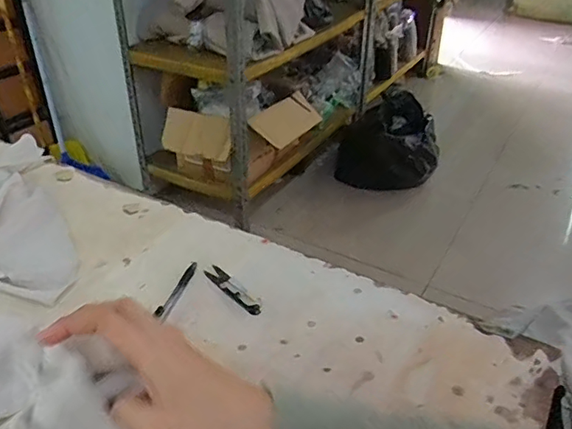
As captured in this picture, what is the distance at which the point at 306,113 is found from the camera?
1938 mm

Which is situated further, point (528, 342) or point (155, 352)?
point (528, 342)

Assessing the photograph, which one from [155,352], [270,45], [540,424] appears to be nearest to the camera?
[155,352]

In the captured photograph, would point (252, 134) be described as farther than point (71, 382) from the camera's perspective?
Yes

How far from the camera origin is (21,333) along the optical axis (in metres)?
0.544

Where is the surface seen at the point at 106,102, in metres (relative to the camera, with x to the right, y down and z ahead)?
(-0.676, -0.424, 1.977)

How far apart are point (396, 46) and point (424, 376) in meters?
2.469

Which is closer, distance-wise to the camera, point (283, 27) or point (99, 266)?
point (99, 266)

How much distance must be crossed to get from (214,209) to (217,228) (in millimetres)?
1258

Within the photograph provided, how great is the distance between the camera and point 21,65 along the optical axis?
2.008m

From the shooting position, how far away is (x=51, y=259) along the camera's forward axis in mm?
672

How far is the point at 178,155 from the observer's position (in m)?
1.915

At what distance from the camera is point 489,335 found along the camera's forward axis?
570 millimetres

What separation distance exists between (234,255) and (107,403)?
0.355 metres

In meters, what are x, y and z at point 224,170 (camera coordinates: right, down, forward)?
(-0.214, -0.153, 1.825)

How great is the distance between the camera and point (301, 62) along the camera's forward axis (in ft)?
6.897

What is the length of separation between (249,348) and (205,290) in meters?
0.106

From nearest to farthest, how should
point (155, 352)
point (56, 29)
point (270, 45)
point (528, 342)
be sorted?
point (155, 352)
point (528, 342)
point (270, 45)
point (56, 29)

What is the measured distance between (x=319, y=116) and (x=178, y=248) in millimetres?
1430

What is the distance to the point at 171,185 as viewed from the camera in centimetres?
203.0

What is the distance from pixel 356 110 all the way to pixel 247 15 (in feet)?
3.139

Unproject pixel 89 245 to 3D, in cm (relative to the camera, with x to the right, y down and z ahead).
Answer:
(-26.2, 4.2, 70.2)

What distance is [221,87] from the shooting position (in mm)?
1667
